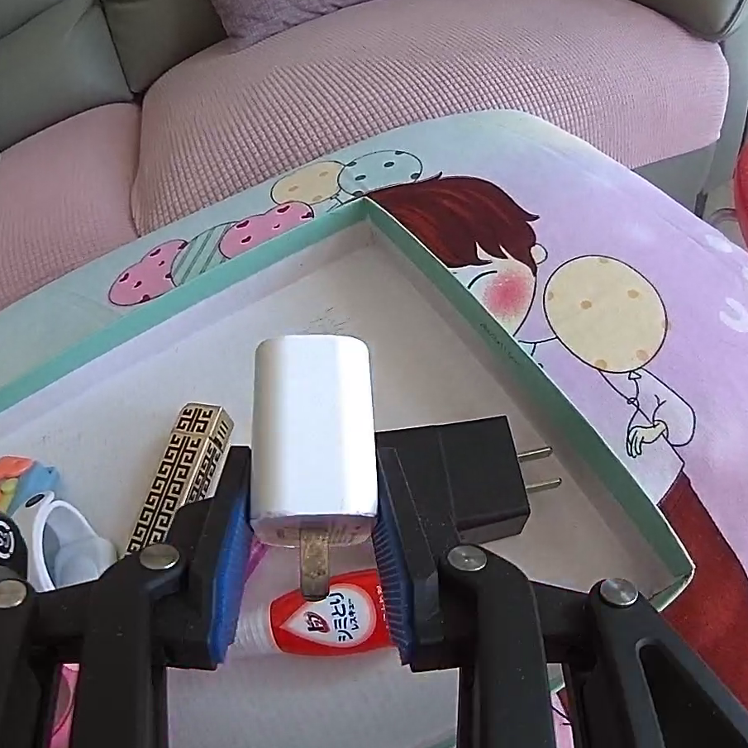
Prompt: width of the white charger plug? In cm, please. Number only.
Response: 2.5

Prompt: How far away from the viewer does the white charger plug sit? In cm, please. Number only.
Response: 10.5

